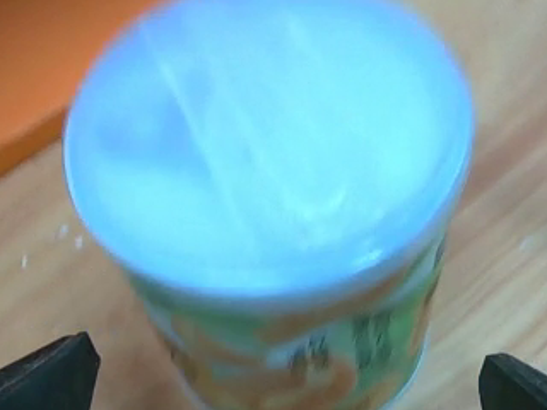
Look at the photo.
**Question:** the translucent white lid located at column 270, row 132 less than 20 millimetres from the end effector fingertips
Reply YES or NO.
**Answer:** NO

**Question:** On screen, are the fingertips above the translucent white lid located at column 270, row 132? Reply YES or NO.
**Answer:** NO

